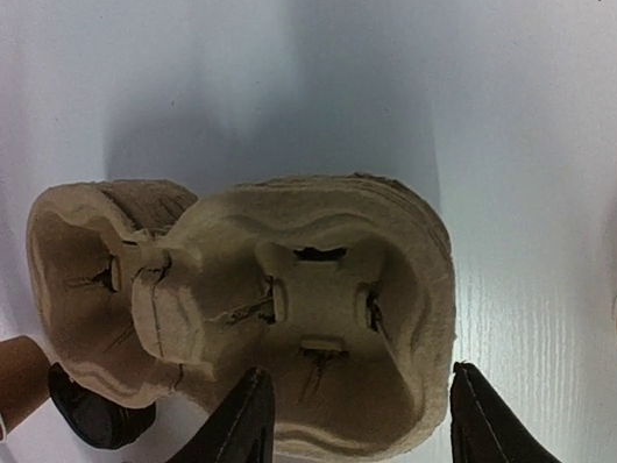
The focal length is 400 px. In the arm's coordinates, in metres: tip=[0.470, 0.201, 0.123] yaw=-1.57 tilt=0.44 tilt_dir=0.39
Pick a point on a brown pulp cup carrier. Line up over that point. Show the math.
Brown pulp cup carrier: at (314, 279)
Going straight down, the gripper lands at: (383, 324)
Offset right in the image ≈ -0.031 m
Offset up in the image ≈ 0.008 m
Image right, in the arm's axes = (cos(yaw), sin(yaw)) = (cos(-1.57), sin(-1.57)) = (0.001, -1.000)
Image up, in the arm's axes = (-sin(yaw), cos(yaw)) = (1.000, 0.001)
Move = offset right · image right + offset up · image up = -0.031 · (0.001, -1.000) + 0.008 · (1.000, 0.001) = (0.008, 0.031) m
Target = tip + move = (0.470, 0.201) + (0.008, 0.031) = (0.478, 0.232) m
Distance to move = √(0.008² + 0.031²) = 0.032 m
Already lined up (within 0.02 m)? 0.032 ≥ 0.02, so no
